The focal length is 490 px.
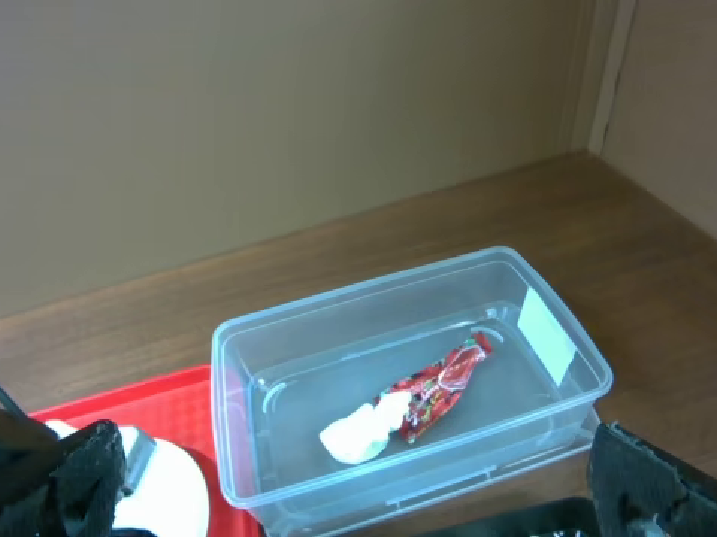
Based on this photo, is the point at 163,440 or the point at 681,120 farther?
the point at 681,120

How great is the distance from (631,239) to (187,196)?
0.586 metres

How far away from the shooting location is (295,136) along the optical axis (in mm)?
635

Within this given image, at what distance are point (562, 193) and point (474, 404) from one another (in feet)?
1.284

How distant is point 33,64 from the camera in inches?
19.64

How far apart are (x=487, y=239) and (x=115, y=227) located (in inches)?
19.69

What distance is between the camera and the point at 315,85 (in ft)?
1.975

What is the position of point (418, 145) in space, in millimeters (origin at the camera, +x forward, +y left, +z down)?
(701, -88, -178)

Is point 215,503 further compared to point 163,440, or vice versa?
point 163,440

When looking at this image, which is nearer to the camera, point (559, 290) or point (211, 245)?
point (559, 290)

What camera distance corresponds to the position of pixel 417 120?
67.4 centimetres

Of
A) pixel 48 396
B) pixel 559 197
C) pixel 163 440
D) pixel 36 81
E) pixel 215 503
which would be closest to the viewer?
pixel 215 503

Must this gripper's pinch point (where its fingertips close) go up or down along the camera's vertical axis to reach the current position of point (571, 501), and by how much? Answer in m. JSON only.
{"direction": "down", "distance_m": 0.149}

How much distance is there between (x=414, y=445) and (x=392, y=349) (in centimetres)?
11.5

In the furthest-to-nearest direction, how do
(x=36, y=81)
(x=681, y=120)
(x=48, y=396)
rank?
(x=681, y=120)
(x=48, y=396)
(x=36, y=81)

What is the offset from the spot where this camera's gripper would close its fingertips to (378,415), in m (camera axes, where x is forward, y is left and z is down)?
(0.343, -0.019, 0.098)

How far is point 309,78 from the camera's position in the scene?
0.594m

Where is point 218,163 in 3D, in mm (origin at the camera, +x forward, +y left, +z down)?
(628, 181, -137)

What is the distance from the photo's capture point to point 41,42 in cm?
48.9

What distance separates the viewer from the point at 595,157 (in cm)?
77.6

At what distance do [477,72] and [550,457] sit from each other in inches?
19.25

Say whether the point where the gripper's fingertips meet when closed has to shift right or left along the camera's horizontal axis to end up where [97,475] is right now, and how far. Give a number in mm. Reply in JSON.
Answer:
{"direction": "left", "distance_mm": 46}

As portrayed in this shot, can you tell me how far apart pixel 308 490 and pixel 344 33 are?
493 millimetres

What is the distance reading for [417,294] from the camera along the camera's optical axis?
1.667 feet

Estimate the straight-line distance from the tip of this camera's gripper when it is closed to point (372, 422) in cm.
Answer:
35.6

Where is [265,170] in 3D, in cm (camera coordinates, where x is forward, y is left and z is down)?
(65.3, 12.6, -13.2)

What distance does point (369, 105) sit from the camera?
0.639 meters
